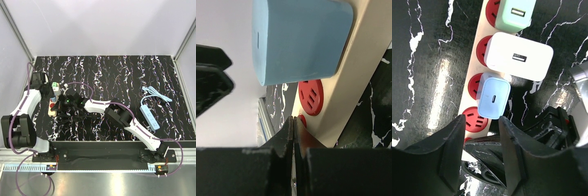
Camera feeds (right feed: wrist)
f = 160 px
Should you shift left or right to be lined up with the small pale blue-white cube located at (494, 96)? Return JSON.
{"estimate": "right"}
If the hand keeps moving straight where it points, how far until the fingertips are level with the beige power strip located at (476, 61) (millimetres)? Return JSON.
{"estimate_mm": 78}
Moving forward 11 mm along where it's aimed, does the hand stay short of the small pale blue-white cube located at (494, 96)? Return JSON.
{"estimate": true}
